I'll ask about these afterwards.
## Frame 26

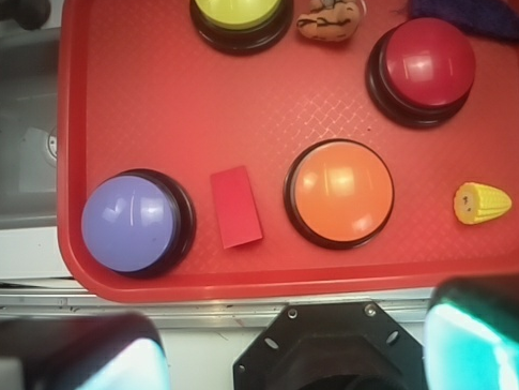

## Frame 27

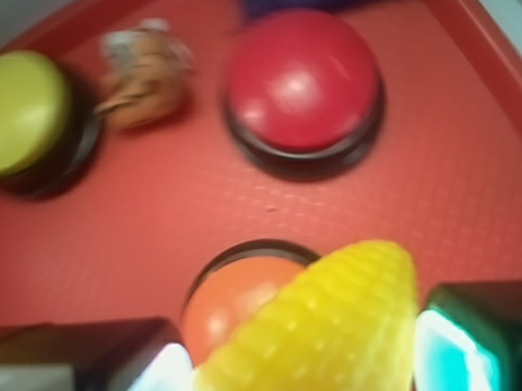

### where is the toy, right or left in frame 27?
Left

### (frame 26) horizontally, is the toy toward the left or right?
Right

